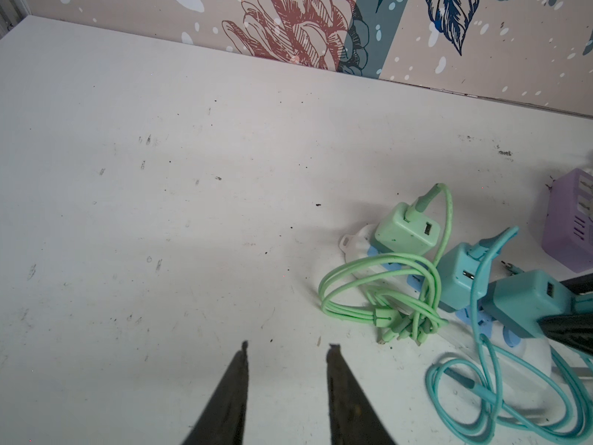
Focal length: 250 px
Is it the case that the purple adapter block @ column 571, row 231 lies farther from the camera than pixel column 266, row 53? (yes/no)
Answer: no
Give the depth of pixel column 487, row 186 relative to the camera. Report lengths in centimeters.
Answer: about 37.4 centimeters
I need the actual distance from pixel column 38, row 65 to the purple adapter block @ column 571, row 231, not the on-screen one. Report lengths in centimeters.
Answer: about 70.7 centimeters
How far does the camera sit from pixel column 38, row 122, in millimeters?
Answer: about 272 millimeters
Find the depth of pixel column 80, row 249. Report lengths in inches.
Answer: about 8.6 inches
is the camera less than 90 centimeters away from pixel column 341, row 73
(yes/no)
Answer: yes
